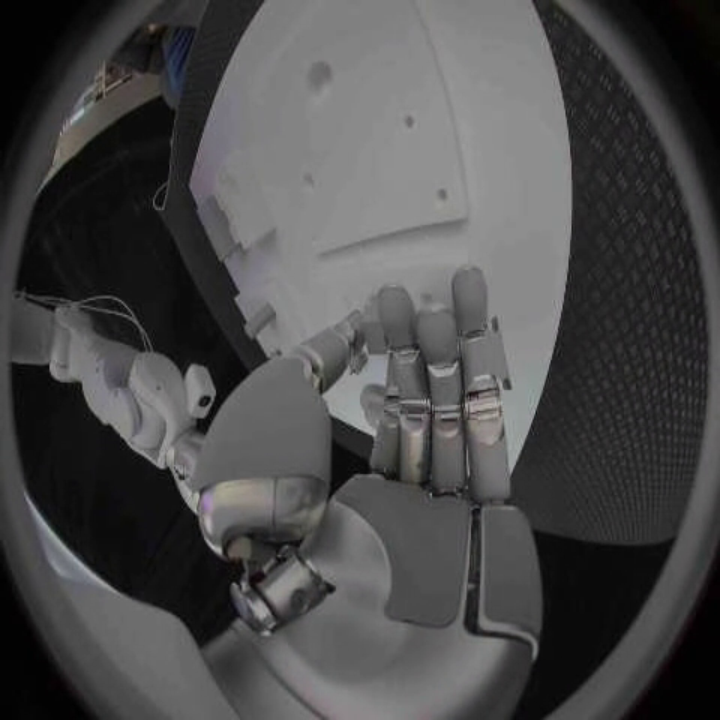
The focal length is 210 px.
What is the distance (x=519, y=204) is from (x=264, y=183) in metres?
0.17

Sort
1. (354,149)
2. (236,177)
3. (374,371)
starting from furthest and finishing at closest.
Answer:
1. (374,371)
2. (236,177)
3. (354,149)

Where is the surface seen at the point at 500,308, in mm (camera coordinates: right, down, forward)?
(76, -23, 99)

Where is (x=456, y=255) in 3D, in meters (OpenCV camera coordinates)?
(0.050, -0.045, 0.099)

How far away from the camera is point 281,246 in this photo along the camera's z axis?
16.9cm

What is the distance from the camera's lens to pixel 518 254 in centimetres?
7.9

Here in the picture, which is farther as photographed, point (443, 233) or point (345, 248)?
point (345, 248)

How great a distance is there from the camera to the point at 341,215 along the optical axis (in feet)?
0.38

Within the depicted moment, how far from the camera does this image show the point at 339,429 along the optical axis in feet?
1.46

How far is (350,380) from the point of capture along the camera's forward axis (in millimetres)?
243

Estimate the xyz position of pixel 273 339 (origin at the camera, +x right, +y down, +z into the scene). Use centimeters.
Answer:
(-12.5, -2.3, 27.4)

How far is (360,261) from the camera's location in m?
0.14

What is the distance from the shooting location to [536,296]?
0.08 meters

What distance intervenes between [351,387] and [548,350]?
20.6 centimetres

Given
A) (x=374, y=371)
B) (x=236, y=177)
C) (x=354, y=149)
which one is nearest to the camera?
(x=354, y=149)

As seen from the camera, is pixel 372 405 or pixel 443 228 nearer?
pixel 443 228

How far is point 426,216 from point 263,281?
20.3cm

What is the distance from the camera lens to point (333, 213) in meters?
0.12

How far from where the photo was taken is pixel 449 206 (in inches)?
3.17

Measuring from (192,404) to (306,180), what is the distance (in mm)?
238

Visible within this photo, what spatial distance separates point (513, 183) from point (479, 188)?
0.02 metres

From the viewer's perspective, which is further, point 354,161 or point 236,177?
point 236,177

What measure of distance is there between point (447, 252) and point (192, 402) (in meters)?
0.29
